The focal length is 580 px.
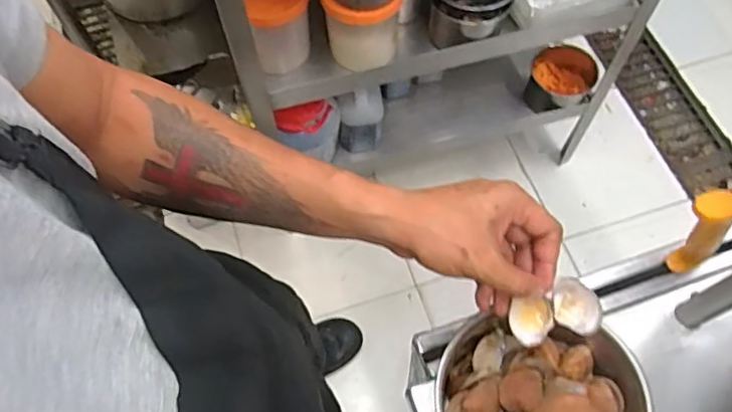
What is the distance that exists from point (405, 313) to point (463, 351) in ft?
3.095

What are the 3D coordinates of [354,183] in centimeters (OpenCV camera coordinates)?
(-0.8, -1.6, 40.0)

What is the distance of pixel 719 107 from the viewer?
2.035 meters

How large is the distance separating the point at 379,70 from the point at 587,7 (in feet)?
1.397

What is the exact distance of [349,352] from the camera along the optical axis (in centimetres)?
136.2

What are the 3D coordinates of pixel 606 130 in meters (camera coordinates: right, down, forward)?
(0.722, -0.228, 1.742)

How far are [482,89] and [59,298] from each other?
1358 millimetres

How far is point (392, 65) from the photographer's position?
1081mm

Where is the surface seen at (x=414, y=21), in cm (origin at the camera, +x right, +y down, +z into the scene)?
(9.8, -37.3, 117.3)

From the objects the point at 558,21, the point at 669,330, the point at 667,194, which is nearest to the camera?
the point at 669,330

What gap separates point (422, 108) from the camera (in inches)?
58.28

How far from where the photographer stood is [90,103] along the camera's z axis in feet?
1.262

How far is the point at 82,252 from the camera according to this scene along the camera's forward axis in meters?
0.252

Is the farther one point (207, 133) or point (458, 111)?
point (458, 111)

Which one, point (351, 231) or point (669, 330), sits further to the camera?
point (669, 330)

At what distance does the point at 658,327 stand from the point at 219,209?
440 mm

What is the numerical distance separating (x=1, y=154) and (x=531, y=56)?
1.428 meters

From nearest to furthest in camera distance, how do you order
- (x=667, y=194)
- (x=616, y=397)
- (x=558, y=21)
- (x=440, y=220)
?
(x=440, y=220) < (x=616, y=397) < (x=558, y=21) < (x=667, y=194)

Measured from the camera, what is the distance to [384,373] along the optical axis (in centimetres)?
141.4

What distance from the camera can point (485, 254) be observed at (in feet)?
1.279

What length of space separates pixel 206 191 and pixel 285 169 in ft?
0.193

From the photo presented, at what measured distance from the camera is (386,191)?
1.310ft

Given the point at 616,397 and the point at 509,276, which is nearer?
the point at 509,276
